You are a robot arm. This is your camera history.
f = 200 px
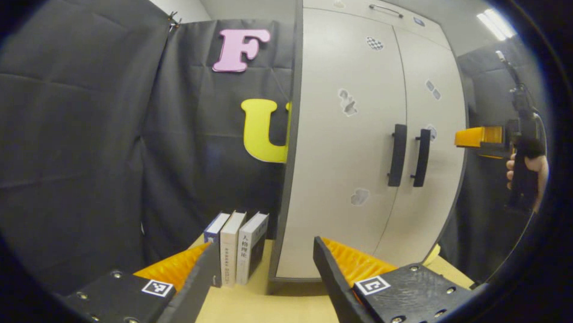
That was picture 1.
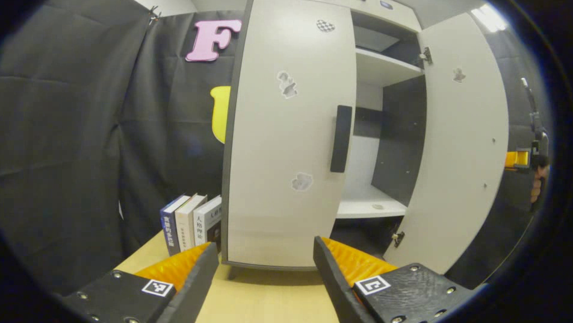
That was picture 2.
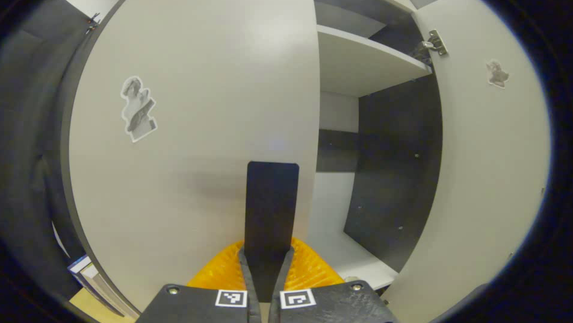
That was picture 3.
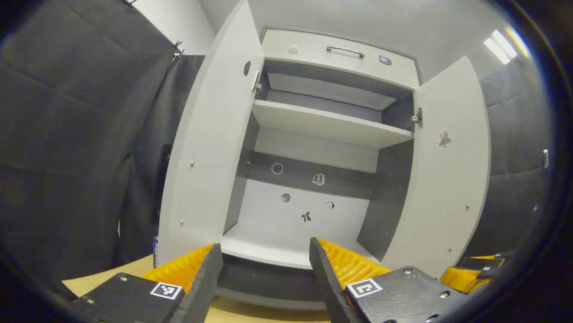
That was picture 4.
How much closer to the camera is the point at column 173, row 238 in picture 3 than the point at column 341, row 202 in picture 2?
41.0 cm.

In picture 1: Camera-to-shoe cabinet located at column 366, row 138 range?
39.6 cm.

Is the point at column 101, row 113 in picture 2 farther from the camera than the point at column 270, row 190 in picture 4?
Yes.

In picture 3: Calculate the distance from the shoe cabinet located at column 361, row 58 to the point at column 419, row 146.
21.2 cm.

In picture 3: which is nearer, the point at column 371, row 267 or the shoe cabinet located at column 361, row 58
The shoe cabinet located at column 361, row 58.

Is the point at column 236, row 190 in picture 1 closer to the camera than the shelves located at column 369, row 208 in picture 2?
No.

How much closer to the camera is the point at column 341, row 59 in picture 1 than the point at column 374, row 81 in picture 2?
24.9 cm.

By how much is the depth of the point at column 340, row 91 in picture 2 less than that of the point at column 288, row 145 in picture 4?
6.3 cm.

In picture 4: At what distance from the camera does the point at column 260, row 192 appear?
43.6 cm.

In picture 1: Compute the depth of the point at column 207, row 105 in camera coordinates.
82.9 cm.

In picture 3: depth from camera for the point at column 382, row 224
39.4 cm.

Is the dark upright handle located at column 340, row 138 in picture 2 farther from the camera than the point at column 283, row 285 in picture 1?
No.

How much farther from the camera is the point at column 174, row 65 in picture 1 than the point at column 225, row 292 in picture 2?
28.9 cm.

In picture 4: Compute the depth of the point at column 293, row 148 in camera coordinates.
44.8 cm.

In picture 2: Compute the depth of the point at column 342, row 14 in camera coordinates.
34.4 cm.

